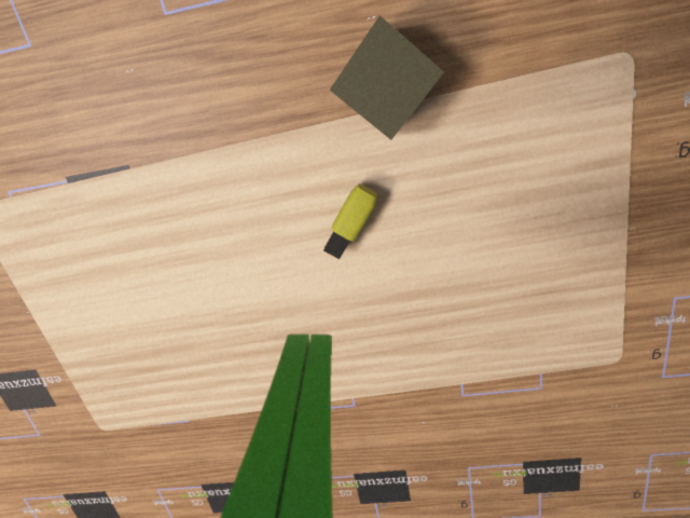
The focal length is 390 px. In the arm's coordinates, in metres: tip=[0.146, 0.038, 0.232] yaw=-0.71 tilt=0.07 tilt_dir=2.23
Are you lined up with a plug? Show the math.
Plug: pixel (350, 219)
Going straight down, the gripper lands at: (340, 219)
Offset right in the image ≈ 0.006 m
Offset up in the image ≈ 0.001 m
Image right, in the arm's axes = (cos(yaw), sin(yaw)) = (cos(-0.71), sin(-0.71)) = (0.758, -0.652)
Image up, in the arm's axes = (-sin(yaw), cos(yaw)) = (0.652, 0.758)
Move = offset right · image right + offset up · image up = 0.006 · (0.758, -0.652) + 0.001 · (0.652, 0.758) = (0.005, -0.003) m
New position = tip + move = (0.146, 0.038) + (0.005, -0.003) = (0.151, 0.035) m
Length of the move = √(0.005² + (-0.003)²) = 0.006 m
Lined up (within 0.02 m)? 0.006 < 0.02, so yes
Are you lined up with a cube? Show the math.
Cube: pixel (386, 79)
Going straight down, the gripper lands at: (340, 219)
Offset right in the image ≈ 0.023 m
Offset up in the image ≈ 0.081 m
Image right, in the arm's axes = (cos(yaw), sin(yaw)) = (cos(-0.71), sin(-0.71)) = (0.758, -0.652)
Image up, in the arm's axes = (-sin(yaw), cos(yaw)) = (0.652, 0.758)
Move = offset right · image right + offset up · image up = 0.023 · (0.758, -0.652) + 0.081 · (0.652, 0.758) = (0.070, 0.046) m
New position = tip + move = (0.146, 0.038) + (0.070, 0.046) = (0.216, 0.084) m
Length of the move = √(0.070² + 0.046²) = 0.084 m
Lined up (within 0.02 m)? 0.084 ≥ 0.02, so no
